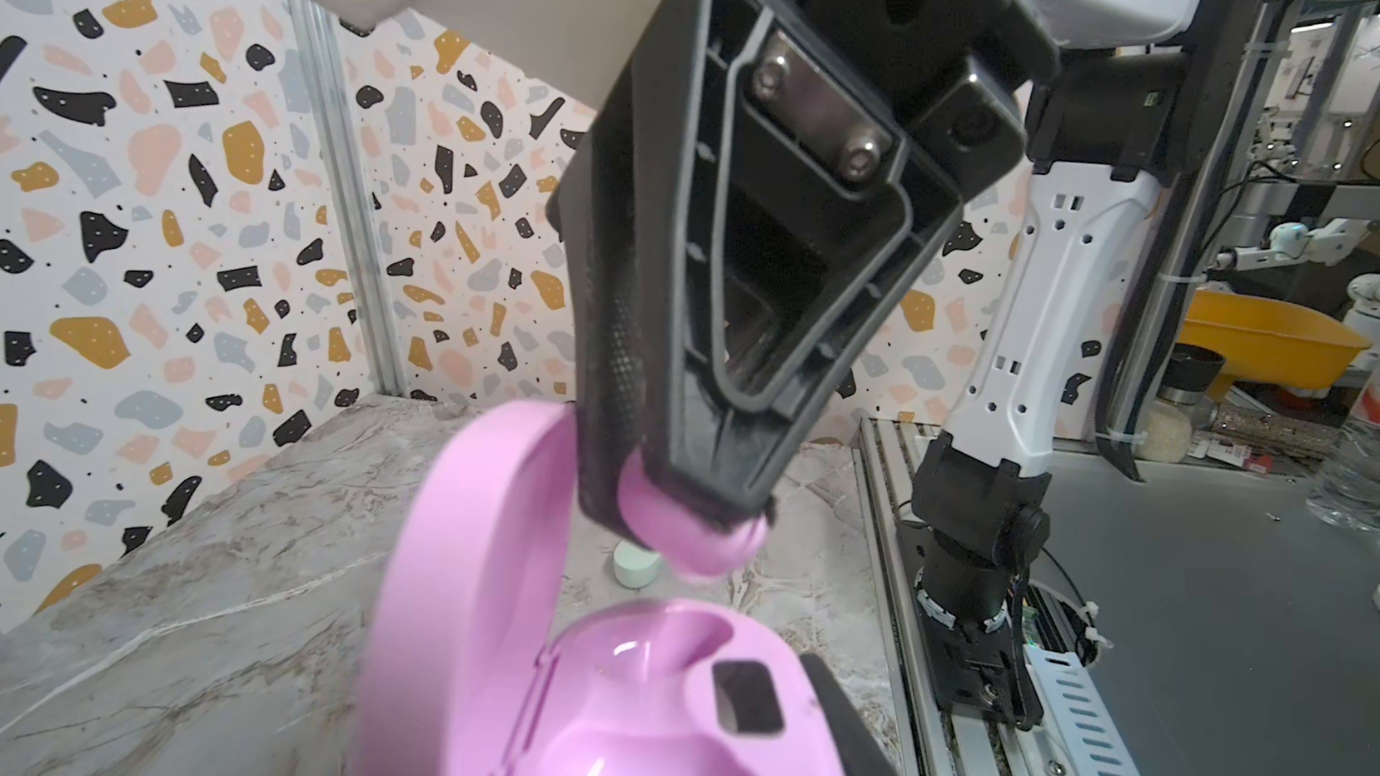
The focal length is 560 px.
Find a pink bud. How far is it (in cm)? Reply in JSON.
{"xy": [685, 531], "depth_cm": 7.4}
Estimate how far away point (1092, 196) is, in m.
0.356
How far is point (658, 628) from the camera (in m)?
0.080
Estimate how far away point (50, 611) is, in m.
0.475
